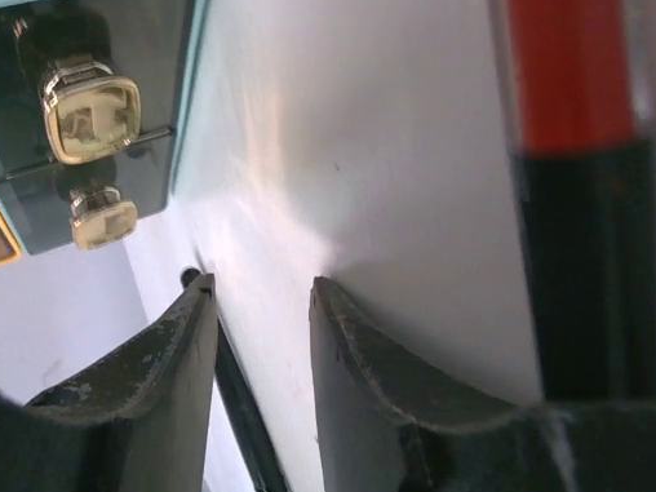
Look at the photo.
Along the optical axis, what's the offset from the spot at (459, 483) to the spot at (174, 187)?
=> 21.1 centimetres
the depth at the spot at (536, 226)?
=> 6.5 centimetres
need distance the spot at (145, 156) to the spot at (227, 97)
=> 6.6 centimetres
In terms of distance from the camera, by what margin does the spot at (145, 156) exceed the spot at (227, 97)?
=> 5.0 centimetres
Quick one: the spot at (298, 69) or the spot at (112, 205), which is farther out from the camera?
=> the spot at (112, 205)
